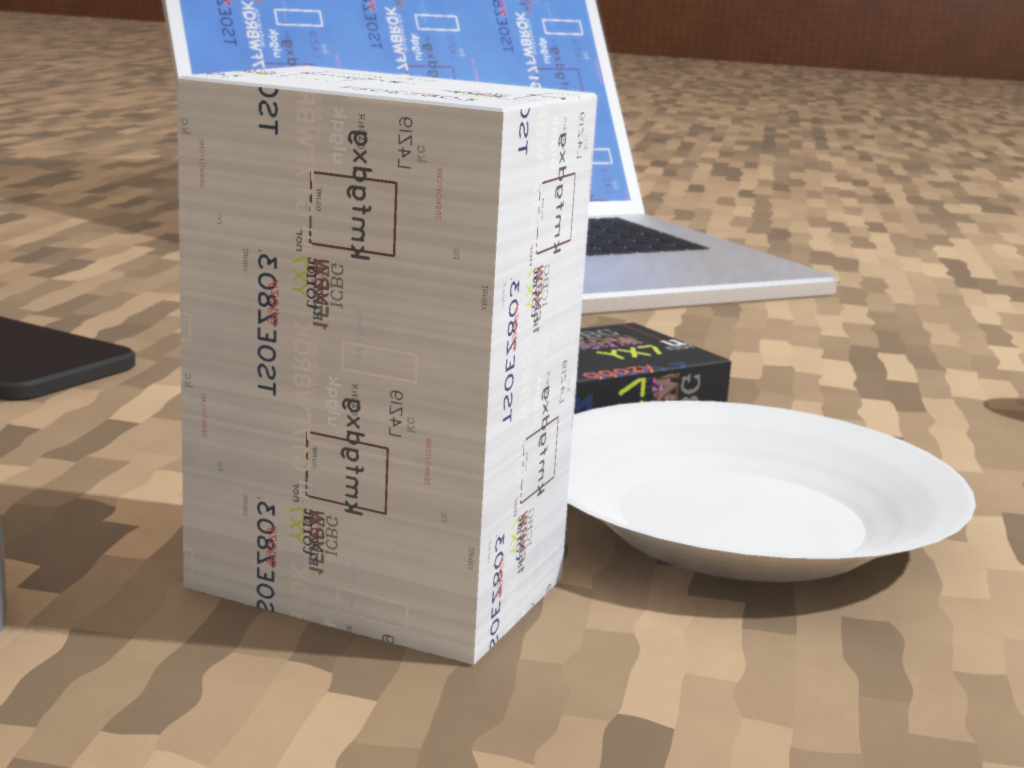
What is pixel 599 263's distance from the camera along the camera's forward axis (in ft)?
2.75

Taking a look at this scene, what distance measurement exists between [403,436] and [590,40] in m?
0.73

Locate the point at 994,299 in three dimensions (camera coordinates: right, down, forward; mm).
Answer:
(299, -52, 861)

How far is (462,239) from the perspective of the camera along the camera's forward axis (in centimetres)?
34.4

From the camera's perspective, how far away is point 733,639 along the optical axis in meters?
0.40

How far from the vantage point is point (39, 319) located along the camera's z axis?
689 mm

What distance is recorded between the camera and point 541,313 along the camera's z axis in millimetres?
377

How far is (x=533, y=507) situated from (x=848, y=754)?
0.11 metres

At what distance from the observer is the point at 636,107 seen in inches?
76.47

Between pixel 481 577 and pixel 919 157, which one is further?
pixel 919 157

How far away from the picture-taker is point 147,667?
1.196 feet

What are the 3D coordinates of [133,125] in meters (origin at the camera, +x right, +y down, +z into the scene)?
(-0.391, -0.267, 1.437)

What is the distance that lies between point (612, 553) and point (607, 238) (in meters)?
0.48

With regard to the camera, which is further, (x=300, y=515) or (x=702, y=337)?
(x=702, y=337)

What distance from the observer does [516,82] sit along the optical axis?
3.291 ft

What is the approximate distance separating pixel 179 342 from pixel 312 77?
30.5 cm

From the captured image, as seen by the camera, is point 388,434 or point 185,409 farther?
point 185,409
